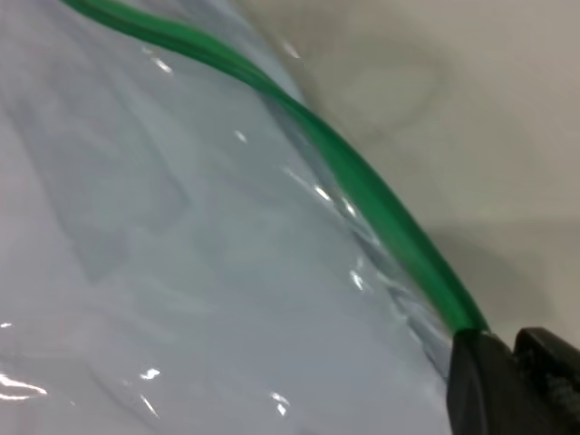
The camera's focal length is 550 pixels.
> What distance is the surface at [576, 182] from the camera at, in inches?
Roughly 7.1 in from the viewpoint.
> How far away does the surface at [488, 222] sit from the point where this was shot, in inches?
Estimated at 7.3 in.
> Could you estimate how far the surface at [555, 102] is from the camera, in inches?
Roughly 7.2 in from the viewpoint.
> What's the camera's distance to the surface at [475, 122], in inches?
The depth is 7.4 in.
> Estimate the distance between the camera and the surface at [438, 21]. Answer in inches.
The camera is 7.5 in from the surface at [438, 21].
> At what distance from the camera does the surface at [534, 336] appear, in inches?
It's 4.8 in away.
